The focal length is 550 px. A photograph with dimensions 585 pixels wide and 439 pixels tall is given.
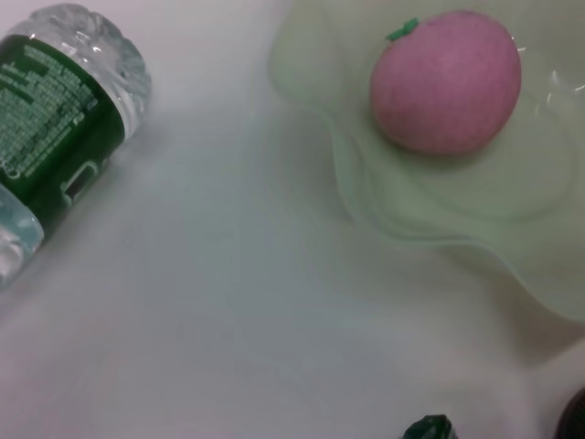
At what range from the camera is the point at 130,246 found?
0.763ft

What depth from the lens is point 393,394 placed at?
0.684 feet

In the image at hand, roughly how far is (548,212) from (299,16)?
142mm

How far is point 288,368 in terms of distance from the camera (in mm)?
211

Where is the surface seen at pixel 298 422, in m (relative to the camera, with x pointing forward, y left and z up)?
(0.201, 0.000, -0.073)

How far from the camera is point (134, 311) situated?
21.8 centimetres

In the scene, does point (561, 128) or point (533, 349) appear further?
point (561, 128)

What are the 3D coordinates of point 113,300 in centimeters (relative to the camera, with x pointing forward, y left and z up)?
(21.9, 7.3, -3.1)

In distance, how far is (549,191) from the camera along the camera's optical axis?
0.857 ft

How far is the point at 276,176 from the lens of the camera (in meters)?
0.257

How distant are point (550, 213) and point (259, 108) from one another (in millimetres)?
147

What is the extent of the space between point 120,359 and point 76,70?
0.109 meters

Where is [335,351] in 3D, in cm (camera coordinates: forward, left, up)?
(21.5, -1.4, -5.1)

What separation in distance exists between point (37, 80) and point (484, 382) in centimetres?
19.9

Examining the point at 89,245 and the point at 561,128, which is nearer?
the point at 89,245

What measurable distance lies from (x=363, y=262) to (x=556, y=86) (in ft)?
0.494

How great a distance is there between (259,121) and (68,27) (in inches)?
3.71

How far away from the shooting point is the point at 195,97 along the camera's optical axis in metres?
0.279

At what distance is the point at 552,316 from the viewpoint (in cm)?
23.0

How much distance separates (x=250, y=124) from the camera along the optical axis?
10.74 inches
